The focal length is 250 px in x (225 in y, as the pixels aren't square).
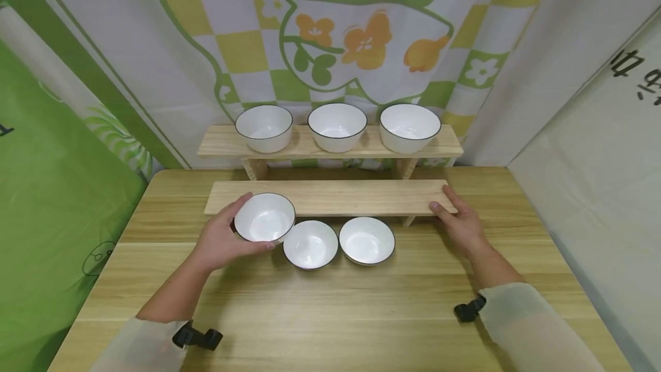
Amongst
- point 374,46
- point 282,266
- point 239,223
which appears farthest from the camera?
point 282,266

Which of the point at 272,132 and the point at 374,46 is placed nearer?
the point at 374,46

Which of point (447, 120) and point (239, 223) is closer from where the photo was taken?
point (239, 223)

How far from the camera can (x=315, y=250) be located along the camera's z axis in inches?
21.56

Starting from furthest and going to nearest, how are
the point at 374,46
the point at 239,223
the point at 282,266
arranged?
the point at 282,266 → the point at 239,223 → the point at 374,46

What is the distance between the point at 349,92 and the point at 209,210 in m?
0.411

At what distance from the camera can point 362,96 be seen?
1.667ft

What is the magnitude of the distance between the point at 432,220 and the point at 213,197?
0.519 meters

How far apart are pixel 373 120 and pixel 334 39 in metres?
0.199

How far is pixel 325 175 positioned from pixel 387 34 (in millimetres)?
389

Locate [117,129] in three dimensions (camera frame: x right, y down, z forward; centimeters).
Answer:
(-50.7, -15.0, 60.5)

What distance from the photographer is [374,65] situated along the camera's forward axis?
44.5 centimetres

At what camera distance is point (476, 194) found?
700mm

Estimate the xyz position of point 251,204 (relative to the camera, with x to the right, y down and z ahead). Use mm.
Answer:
(-147, 41, 487)

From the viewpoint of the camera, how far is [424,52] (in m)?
0.409

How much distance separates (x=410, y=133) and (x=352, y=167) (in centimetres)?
23.1

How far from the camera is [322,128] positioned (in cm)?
51.3

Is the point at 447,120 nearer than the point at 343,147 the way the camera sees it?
No

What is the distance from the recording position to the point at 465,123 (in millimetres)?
570

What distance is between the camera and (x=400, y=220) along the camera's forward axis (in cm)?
61.8

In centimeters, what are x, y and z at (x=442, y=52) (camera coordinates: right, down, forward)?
(19.1, -24.2, 40.9)

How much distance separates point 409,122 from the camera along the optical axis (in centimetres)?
50.9

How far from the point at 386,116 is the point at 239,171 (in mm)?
443
